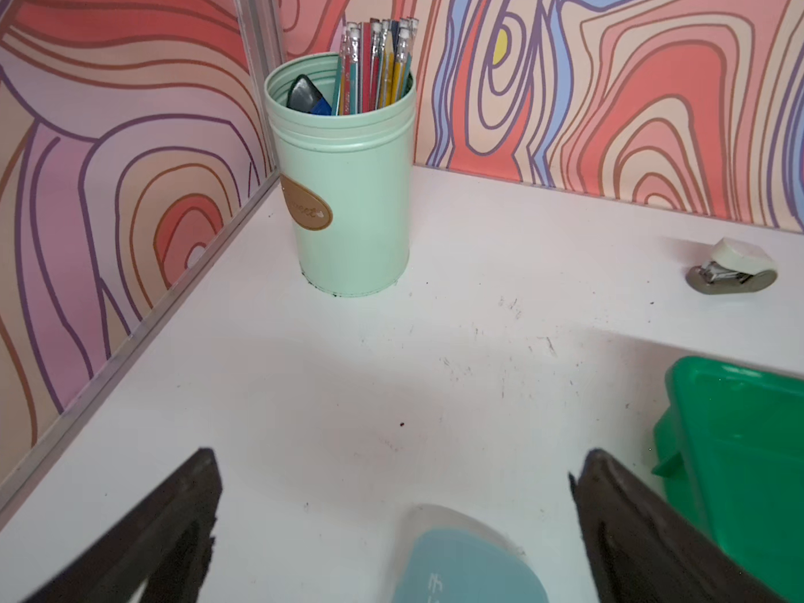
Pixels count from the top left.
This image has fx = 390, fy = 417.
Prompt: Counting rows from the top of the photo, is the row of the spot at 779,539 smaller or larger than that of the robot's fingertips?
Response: larger

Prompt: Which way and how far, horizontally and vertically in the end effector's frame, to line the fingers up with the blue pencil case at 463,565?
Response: right by 1.4 in and down by 5.4 in

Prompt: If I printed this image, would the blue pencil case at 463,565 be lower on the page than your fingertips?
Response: yes

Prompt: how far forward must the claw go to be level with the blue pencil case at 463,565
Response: approx. 1.9 in

